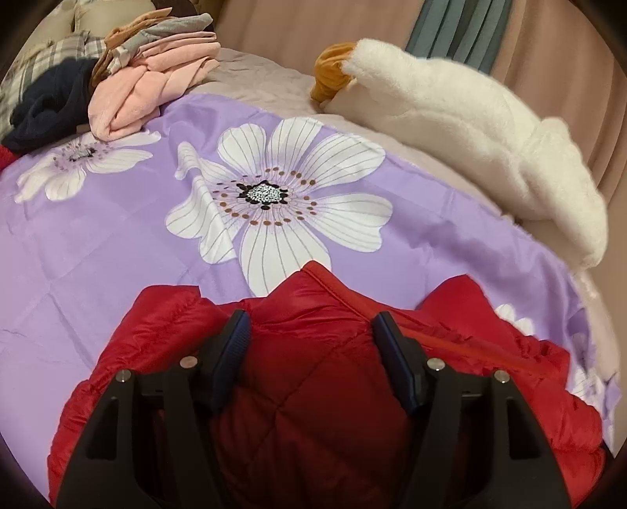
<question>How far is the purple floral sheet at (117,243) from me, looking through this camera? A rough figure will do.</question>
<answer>125mm.</answer>
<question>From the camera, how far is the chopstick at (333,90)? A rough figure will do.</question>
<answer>Not in this picture.</answer>
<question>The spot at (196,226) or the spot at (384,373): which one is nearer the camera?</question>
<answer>The spot at (384,373).</answer>
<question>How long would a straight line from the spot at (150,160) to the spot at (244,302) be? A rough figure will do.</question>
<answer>210mm.</answer>
